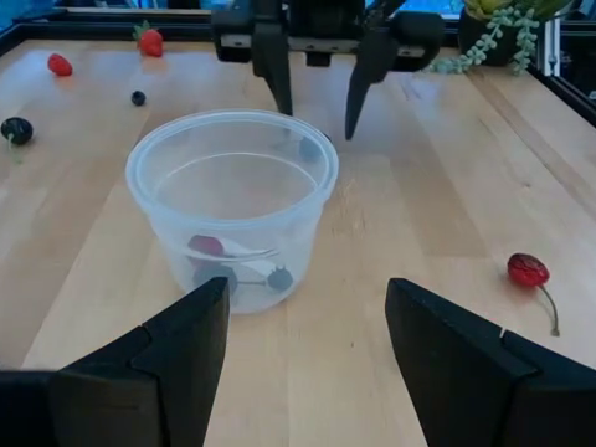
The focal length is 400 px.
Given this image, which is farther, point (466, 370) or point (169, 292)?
point (169, 292)

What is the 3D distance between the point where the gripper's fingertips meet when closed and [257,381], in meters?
0.11

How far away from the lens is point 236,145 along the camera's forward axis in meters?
0.25

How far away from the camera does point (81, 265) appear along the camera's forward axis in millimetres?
252

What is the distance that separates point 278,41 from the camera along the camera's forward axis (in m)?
0.31

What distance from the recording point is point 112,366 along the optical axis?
5.9cm

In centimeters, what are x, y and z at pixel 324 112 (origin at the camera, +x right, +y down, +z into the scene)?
(2.8, -11.8, 43.3)

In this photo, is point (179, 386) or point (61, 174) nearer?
point (179, 386)

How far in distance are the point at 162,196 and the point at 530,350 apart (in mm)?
205

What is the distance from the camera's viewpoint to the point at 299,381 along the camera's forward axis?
0.671 ft

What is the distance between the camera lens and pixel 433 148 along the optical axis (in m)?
0.39

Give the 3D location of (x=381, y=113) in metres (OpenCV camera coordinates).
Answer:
(0.089, -0.118, 0.439)

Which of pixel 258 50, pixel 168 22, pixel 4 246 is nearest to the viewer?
pixel 4 246

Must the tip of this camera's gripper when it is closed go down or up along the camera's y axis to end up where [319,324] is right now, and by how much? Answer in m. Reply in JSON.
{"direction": "down", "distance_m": 0.038}

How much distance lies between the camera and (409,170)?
1.175ft

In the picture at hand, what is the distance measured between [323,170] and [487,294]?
0.436 ft

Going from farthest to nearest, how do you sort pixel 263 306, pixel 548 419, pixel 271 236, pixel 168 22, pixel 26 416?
pixel 168 22, pixel 263 306, pixel 271 236, pixel 548 419, pixel 26 416

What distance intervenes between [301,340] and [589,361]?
0.16 metres

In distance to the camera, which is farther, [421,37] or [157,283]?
[421,37]

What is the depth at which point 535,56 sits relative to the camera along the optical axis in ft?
1.80

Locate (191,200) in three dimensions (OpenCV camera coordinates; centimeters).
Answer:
(-6.8, -1.5, 25.2)

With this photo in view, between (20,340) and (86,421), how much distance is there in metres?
0.22

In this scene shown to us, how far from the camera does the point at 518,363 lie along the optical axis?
6.4cm

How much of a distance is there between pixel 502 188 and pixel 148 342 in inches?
13.56

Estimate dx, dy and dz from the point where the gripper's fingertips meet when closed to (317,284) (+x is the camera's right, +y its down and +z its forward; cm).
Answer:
(0.8, 1.8, 14.4)

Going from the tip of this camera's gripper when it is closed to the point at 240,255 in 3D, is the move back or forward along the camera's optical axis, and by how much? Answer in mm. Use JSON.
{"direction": "forward", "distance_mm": 72}

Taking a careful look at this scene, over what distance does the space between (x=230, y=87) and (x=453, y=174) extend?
0.881ft
